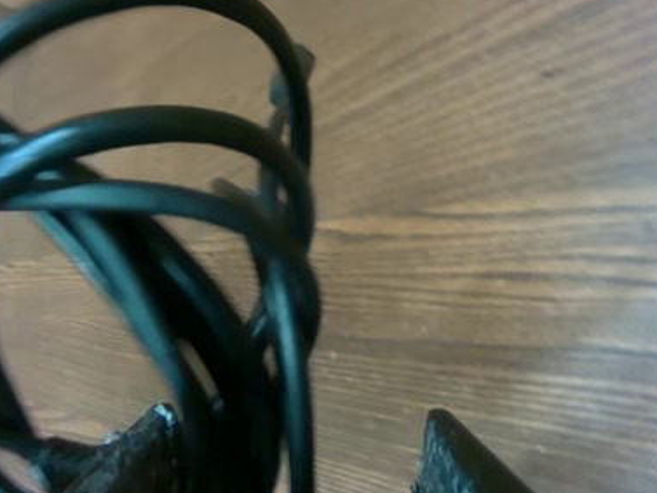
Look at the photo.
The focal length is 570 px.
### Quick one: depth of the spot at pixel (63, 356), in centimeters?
58.9 cm

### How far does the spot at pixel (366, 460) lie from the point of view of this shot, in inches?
12.2 in

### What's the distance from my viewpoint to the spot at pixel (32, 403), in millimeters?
620 mm

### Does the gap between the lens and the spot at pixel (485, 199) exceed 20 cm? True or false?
true

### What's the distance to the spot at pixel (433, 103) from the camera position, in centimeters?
32.9 cm

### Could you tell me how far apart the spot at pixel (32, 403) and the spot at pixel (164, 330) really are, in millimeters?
636 mm

